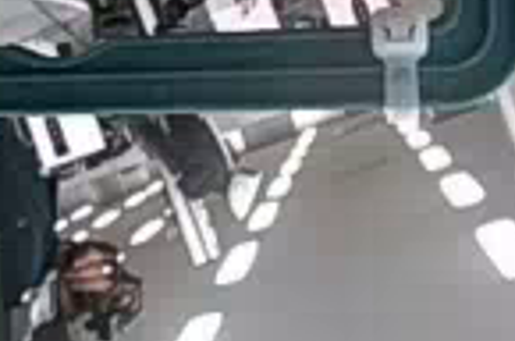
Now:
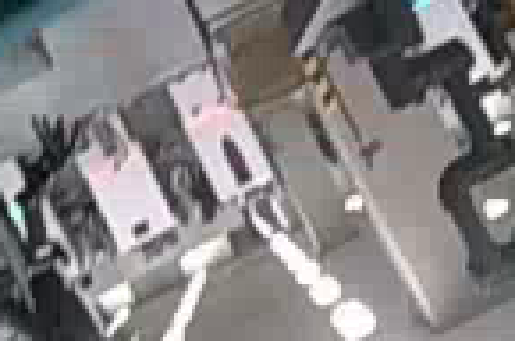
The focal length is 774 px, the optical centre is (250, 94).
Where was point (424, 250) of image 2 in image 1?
out of view
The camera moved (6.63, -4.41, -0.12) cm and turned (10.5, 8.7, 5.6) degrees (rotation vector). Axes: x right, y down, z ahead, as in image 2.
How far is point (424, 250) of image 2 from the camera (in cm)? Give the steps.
Same point in image 1: out of view, so can't triangulate
Depth by eye: about 562.6 cm
